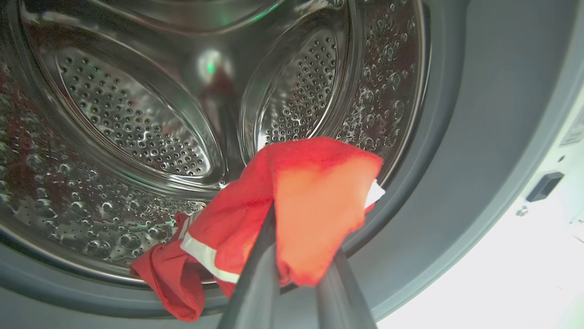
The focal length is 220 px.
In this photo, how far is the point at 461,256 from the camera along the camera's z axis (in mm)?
177

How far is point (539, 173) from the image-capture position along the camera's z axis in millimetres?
138

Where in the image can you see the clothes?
[315,206]
